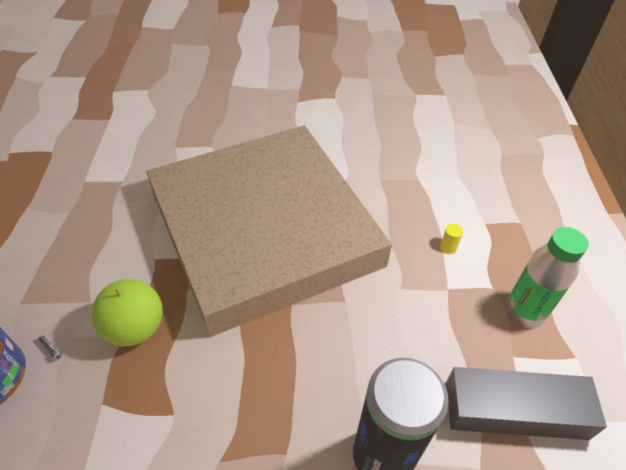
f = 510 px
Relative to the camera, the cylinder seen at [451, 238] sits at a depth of 55.7 cm.
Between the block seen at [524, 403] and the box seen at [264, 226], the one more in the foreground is the block.
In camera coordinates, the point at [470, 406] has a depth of 43.2 cm.
